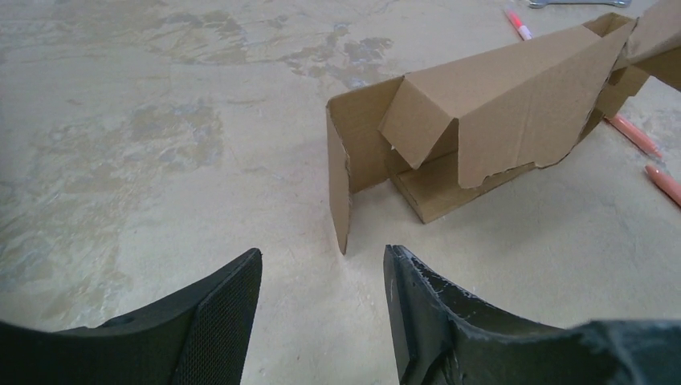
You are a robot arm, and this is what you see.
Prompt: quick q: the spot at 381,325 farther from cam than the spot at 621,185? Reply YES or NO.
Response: NO.

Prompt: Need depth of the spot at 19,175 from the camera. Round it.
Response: ~25 centimetres.

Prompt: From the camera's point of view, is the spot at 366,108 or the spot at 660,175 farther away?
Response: The spot at 660,175.

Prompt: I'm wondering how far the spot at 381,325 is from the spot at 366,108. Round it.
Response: ~14 centimetres.

